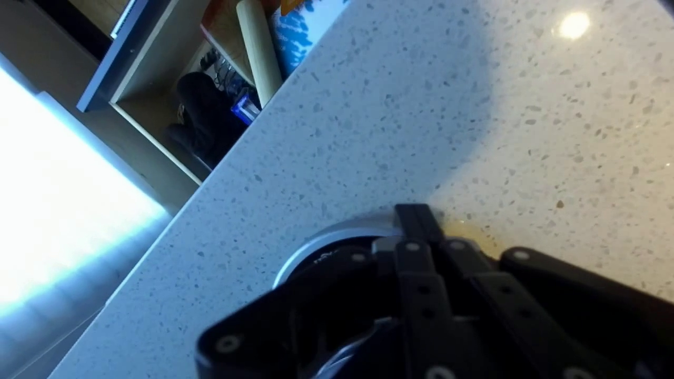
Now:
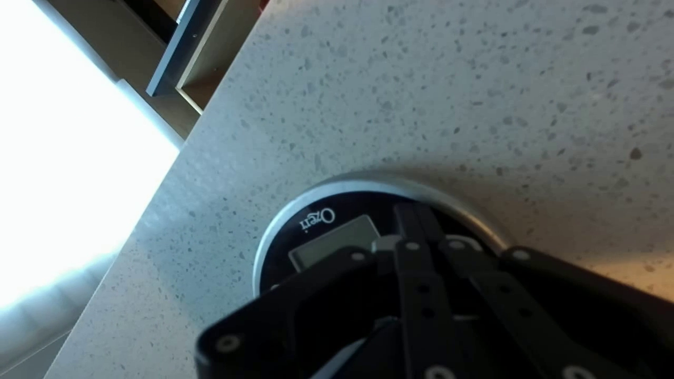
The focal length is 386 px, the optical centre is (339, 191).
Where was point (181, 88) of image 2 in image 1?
[115, 103]
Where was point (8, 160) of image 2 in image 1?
out of view
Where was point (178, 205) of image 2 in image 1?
[187, 247]
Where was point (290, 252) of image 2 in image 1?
hidden
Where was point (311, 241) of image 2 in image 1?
hidden
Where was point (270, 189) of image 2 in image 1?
[280, 231]
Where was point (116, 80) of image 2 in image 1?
[35, 92]
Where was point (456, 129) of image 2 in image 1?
[437, 185]
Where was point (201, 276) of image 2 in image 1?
[207, 309]
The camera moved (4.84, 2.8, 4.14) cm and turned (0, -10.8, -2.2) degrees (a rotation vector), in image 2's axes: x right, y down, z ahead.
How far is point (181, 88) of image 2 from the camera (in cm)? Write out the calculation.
Match in image 1: (115, 103)
Lens distortion: small
With the camera's turn undone = (115, 103) rotated by (0, 10.8, 2.2) degrees = (207, 104)
Parallax in x = 207 - 181 = 26 px
Pixels from centre = 207 - 339 = -132 px
Depth = (focal length × move right - pixels from centre × move ahead) / parallax = (386 × 4.84 - (-132) × 4.14) / 26 = (1868.24 - (-546.48)) / 26 = 2414.72 / 26 = 92.9 cm
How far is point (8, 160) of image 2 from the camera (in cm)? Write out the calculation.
Match in image 1: out of view, so can't triangulate
Depth ≈ 68.4 cm
